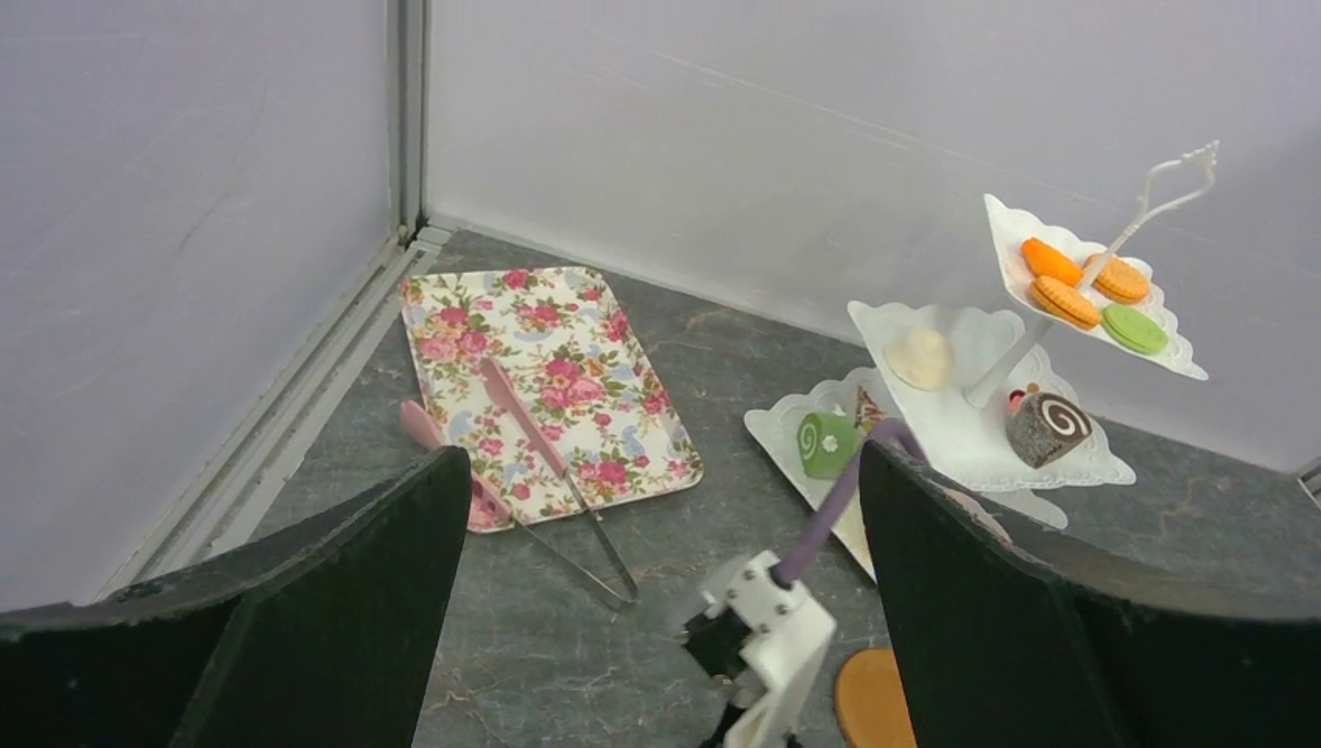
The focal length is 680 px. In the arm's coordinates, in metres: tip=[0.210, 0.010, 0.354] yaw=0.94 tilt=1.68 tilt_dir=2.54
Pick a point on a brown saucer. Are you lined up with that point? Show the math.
Brown saucer: at (868, 700)
Where the gripper would land if lowered vertically: below the image
Gap right in the image ≈ 0.244 m
Gap up in the image ≈ 0.095 m
Image right, in the arm's axes = (cos(yaw), sin(yaw)) = (cos(0.94), sin(0.94)) = (0.590, 0.808)
Image up, in the arm's axes = (-sin(yaw), cos(yaw)) = (-0.808, 0.590)
Move = gap right · image right + gap up · image up = 0.244 · (0.590, 0.808) + 0.095 · (-0.808, 0.590) = (0.067, 0.253) m
New position = tip + move = (0.210, 0.010) + (0.067, 0.253) = (0.277, 0.263) m
Distance to move = √(0.067² + 0.253²) = 0.262 m
Lined up (within 0.02 m)? 0.262 ≥ 0.02, so no
